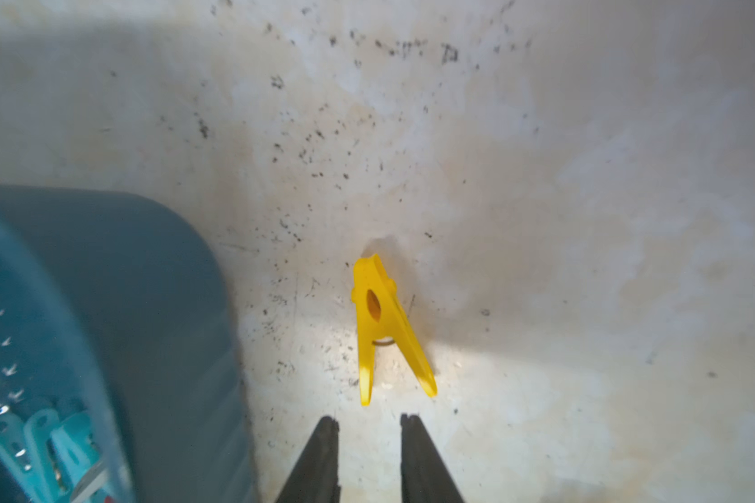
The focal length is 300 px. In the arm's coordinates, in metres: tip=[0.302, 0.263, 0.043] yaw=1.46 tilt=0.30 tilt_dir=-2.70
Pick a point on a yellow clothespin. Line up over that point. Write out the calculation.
Yellow clothespin: at (382, 319)
Where the gripper would land: (385, 362)
Gap right in the picture ≈ 0.000 m
Gap up in the picture ≈ 0.022 m
Picture right, in the arm's axes = (cos(yaw), sin(yaw)) = (cos(1.46), sin(1.46)) = (0.111, 0.994)
Picture up, in the arm's axes = (-sin(yaw), cos(yaw)) = (-0.994, 0.111)
Move = gap right × picture right + gap up × picture up = 0.000 × (0.111, 0.994) + 0.022 × (-0.994, 0.111) = (-0.022, 0.002) m
New position = tip + move = (0.302, 0.263) + (-0.022, 0.002) = (0.280, 0.265) m
Distance to move = √((-0.022)² + 0.002²) = 0.022 m
Lined up already (within 0.02 m)? 0.022 ≥ 0.02, so no
